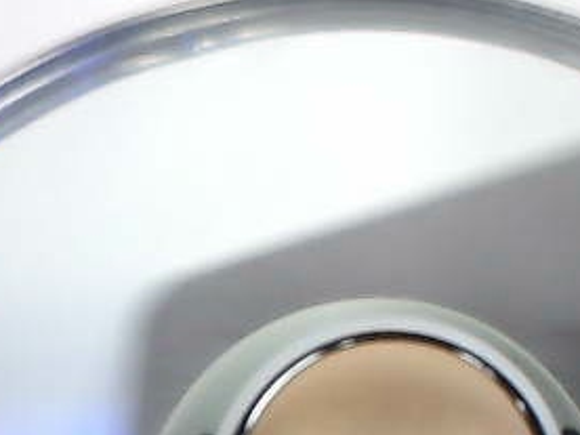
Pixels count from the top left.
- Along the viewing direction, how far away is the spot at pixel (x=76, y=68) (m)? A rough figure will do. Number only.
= 0.18
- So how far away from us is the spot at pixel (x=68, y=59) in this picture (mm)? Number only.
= 181
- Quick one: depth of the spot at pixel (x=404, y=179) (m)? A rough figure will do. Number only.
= 0.69
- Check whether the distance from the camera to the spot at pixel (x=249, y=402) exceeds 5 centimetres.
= Yes
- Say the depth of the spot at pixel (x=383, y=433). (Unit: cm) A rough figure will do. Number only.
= 11
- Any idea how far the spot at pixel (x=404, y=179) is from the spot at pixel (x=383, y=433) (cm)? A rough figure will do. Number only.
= 59
